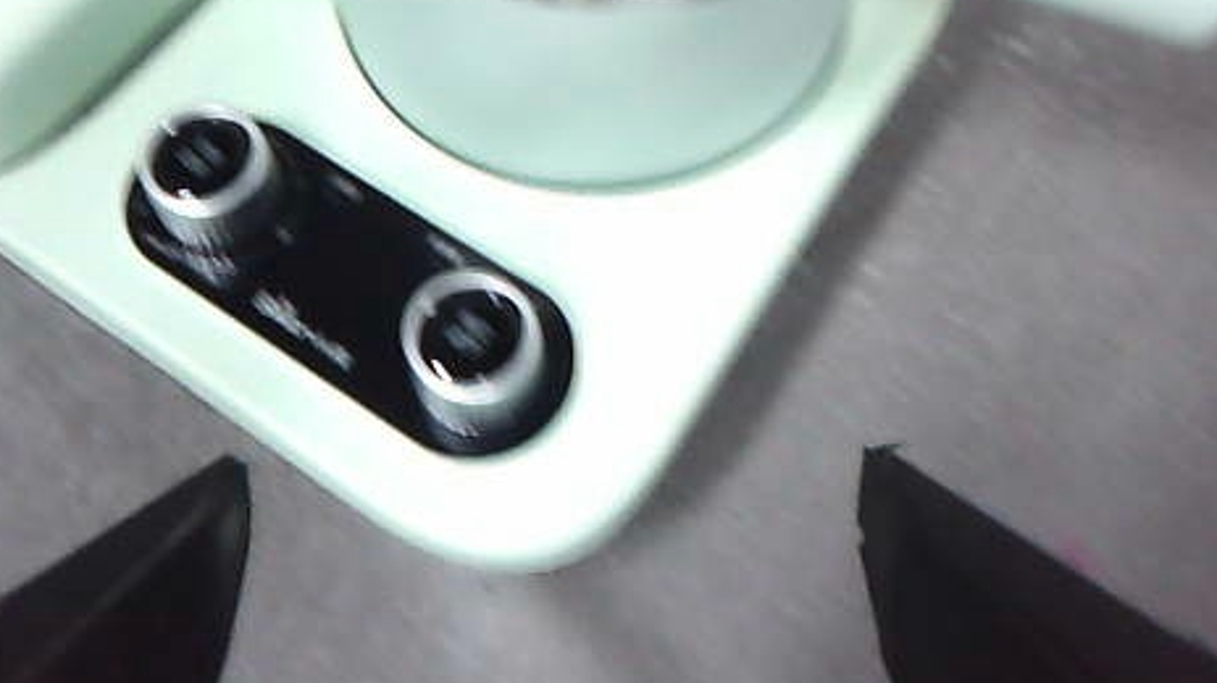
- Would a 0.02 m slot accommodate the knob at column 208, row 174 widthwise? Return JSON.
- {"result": false}
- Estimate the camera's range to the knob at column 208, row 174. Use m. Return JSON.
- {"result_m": 0.302}
